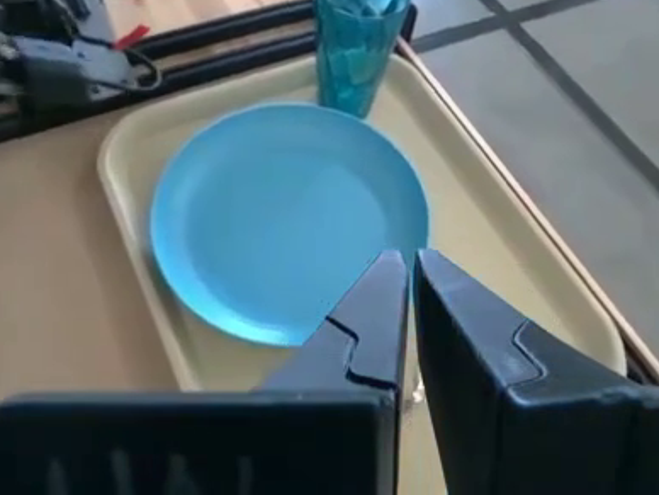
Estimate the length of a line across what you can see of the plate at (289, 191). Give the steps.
True size ≈ 24.8 cm
Opposite edges: (176, 295), (381, 134)
Apparent size = √((381 − 176)² + (295 − 134)²) = 261 px
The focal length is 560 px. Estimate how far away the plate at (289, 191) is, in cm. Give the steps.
Depth = focal length × true size / apparent size = 560 × 24.8 / 261 = 53.2 cm
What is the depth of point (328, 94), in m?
0.58
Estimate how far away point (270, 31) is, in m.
0.67
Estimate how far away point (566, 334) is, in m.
0.52
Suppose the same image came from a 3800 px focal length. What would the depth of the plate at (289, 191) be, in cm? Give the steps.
Depth = focal length × true size / apparent size = 3800 × 24.8 / 261 = 361.1 cm
